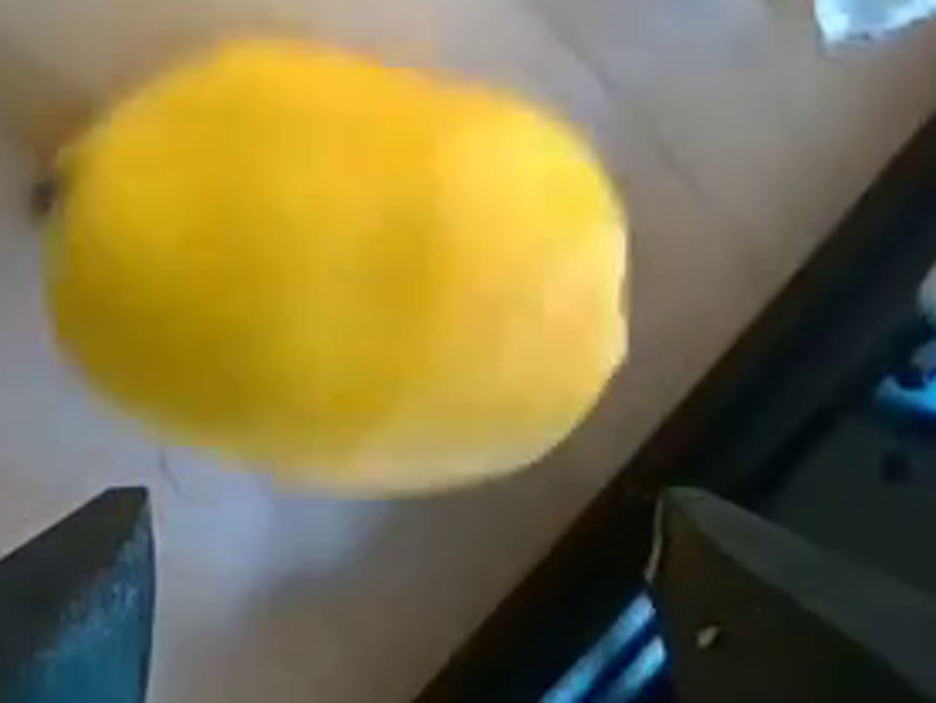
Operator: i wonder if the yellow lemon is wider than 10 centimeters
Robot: no
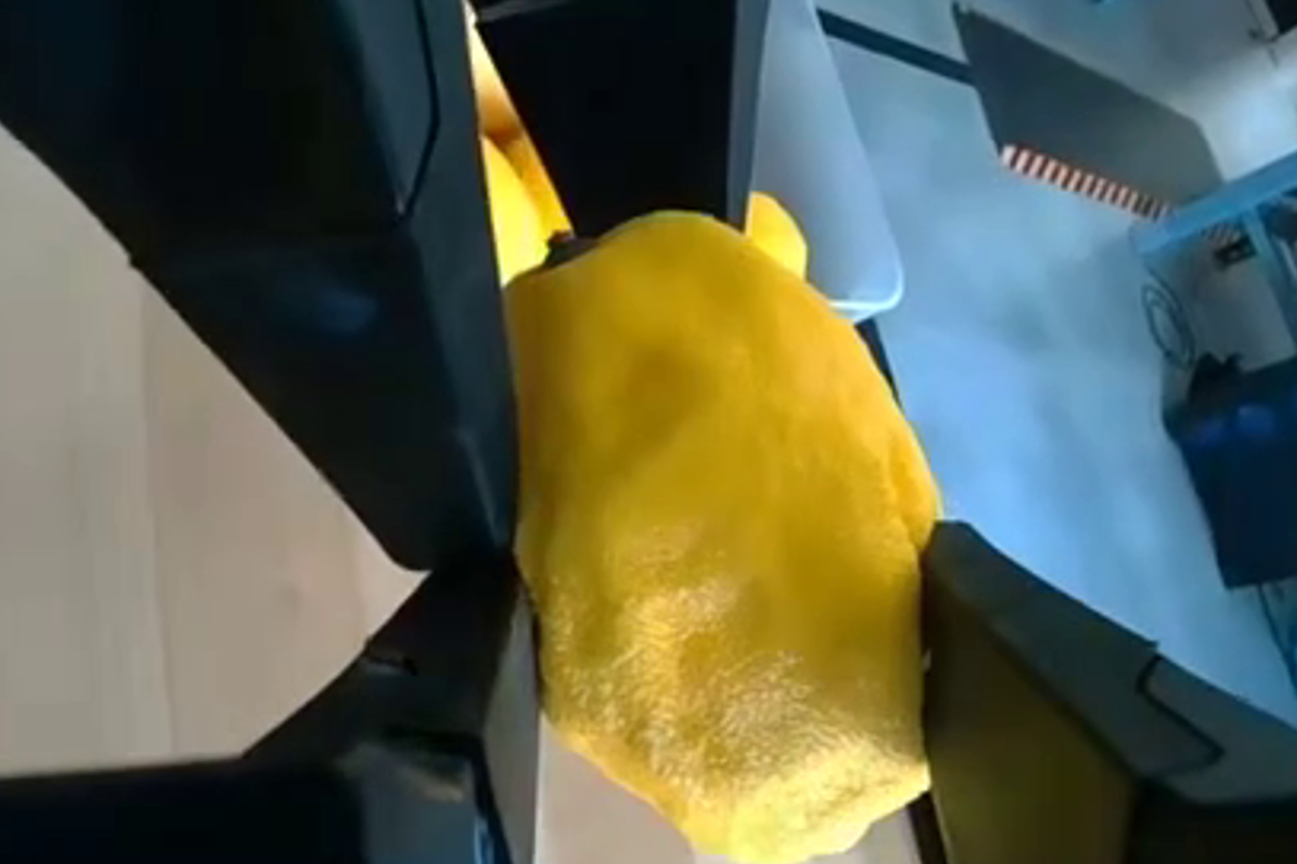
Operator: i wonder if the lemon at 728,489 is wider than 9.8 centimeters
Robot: no
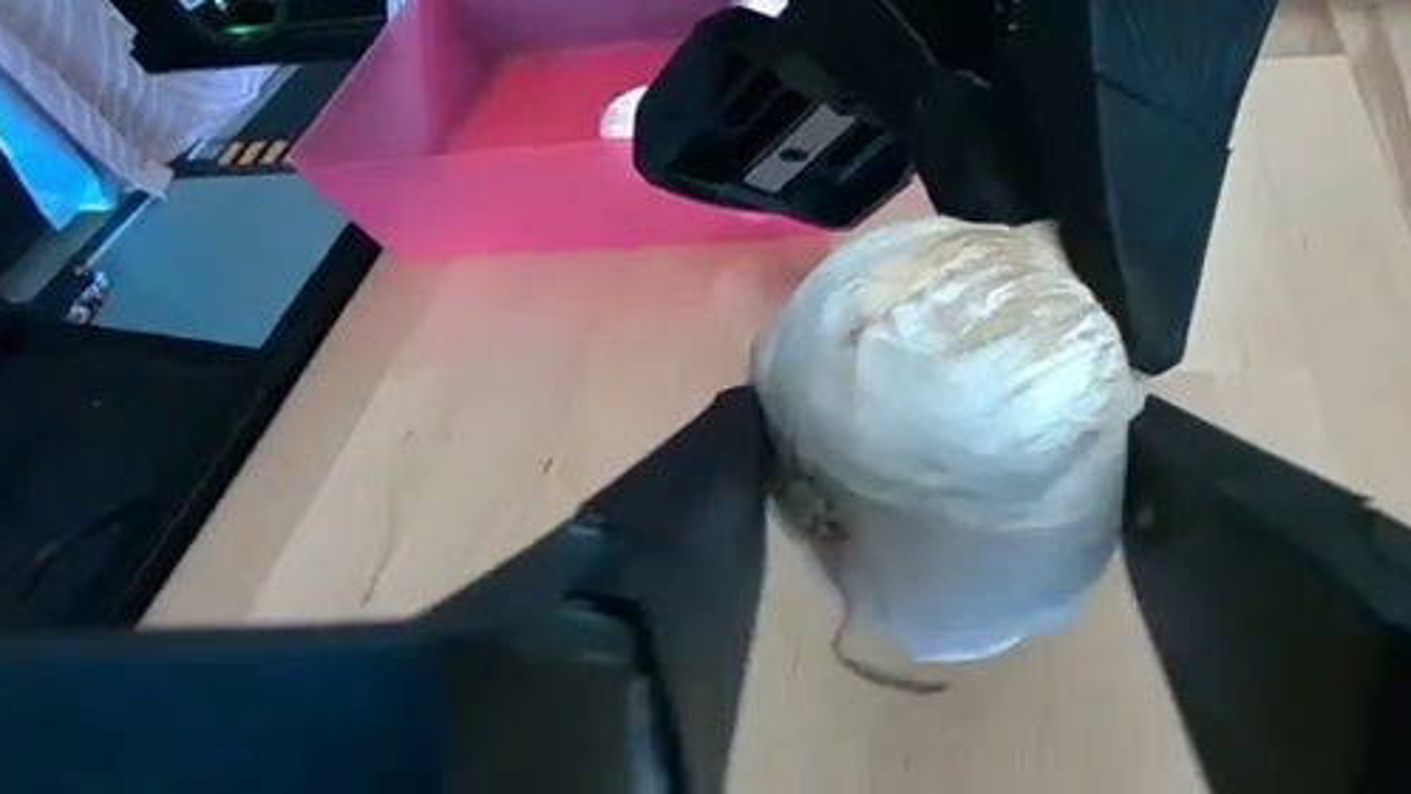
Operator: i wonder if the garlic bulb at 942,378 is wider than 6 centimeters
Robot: no
